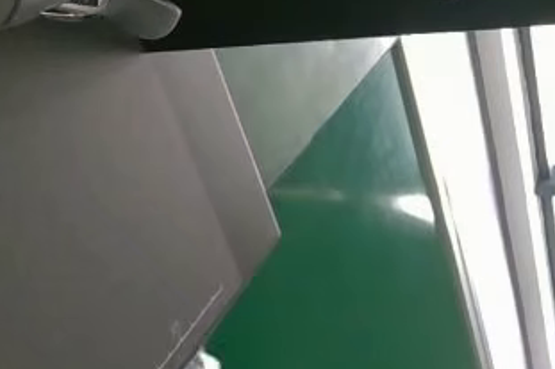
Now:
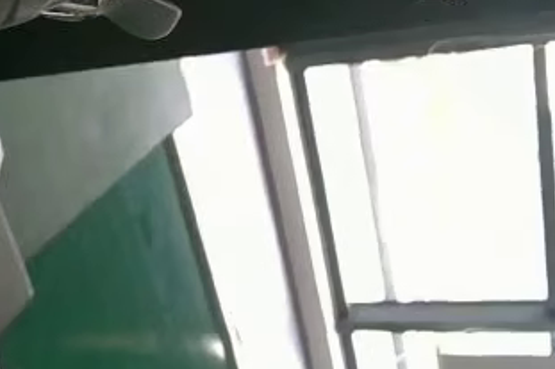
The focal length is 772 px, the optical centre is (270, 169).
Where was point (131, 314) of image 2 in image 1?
[361, 227]
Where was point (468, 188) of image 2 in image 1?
out of view
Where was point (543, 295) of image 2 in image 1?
out of view
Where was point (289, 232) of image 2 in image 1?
[490, 93]
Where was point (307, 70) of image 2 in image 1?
out of view
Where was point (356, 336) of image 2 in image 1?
out of view
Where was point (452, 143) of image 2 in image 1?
out of view
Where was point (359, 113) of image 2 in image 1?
out of view
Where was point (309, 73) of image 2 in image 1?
out of view
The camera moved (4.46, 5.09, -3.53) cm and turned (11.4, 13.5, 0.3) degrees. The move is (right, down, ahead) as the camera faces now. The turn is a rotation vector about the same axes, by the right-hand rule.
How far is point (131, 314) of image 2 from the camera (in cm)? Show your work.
In image 1: (361, 227)
Lens distortion: small
Without the rotation = (361, 227) rotated by (-11.4, -13.5, -0.3) degrees = (178, 387)
Parallax in y = 387 - 314 = 73 px
Pixels from centre = 387 - 169 = 218 px
Depth = (focal length * move down - pixels from centre * move ahead) / parallax = (772 * 5.09 - 218 * (-3.53)) / 73 = (3929.48 - (-769.54)) / 73 = 4699.02 / 73 = 64.4 cm
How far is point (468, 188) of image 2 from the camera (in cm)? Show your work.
In image 1: out of view, so can't triangulate
Depth by eye ~ 265.5 cm
